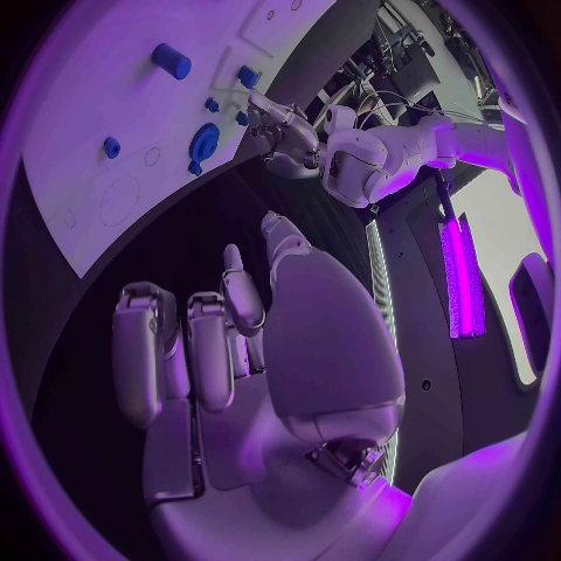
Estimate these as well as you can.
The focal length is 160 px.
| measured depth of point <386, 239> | 75.4in |
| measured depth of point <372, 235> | 84.6in |
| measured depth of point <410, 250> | 57.0in |
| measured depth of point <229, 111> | 8.3in |
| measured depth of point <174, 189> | 9.3in |
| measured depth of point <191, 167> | 9.1in |
